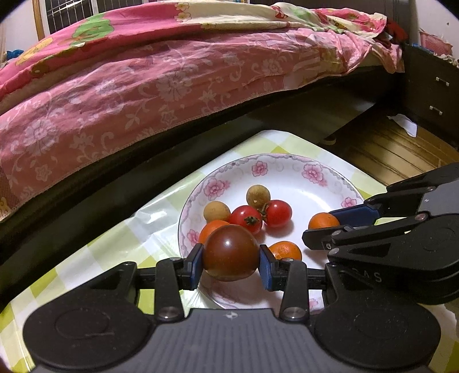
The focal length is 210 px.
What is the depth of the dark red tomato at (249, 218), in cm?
19.6
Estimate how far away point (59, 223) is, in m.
0.185
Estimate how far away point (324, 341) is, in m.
0.043
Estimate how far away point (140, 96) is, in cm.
19.8
